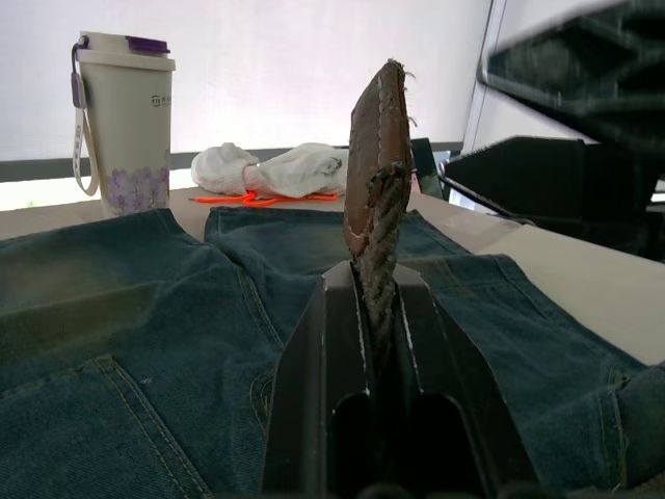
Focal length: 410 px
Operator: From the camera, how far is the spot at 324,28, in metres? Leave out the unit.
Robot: 0.88
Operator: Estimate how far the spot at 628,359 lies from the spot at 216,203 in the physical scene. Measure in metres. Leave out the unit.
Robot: 0.45
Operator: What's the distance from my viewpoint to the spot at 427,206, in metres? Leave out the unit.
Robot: 0.65
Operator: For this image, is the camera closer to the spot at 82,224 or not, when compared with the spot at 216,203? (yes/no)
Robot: Yes
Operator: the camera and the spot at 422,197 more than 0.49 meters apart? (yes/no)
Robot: Yes
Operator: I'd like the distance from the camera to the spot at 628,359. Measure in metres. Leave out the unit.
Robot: 0.29
